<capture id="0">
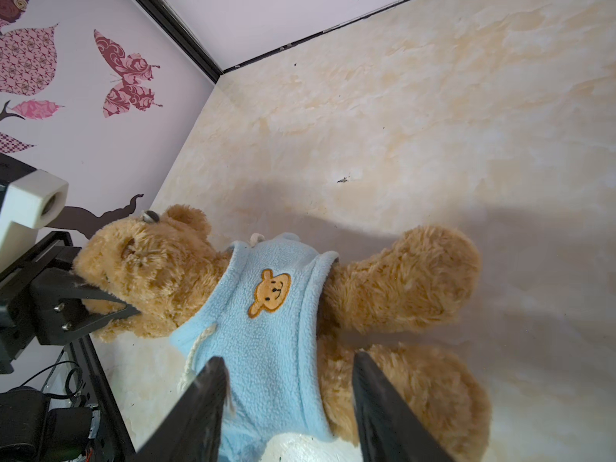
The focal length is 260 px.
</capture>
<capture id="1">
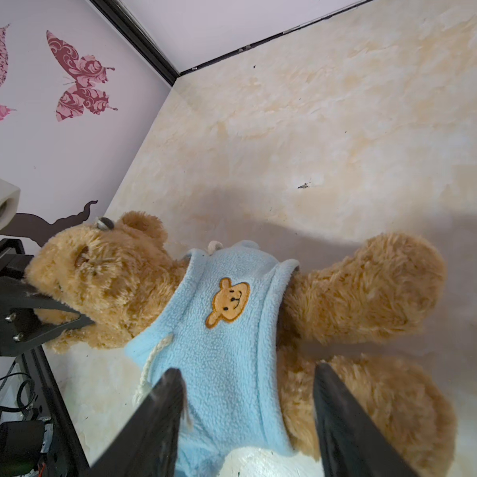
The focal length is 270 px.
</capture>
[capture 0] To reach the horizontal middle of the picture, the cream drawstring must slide right.
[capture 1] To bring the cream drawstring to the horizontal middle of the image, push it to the right.
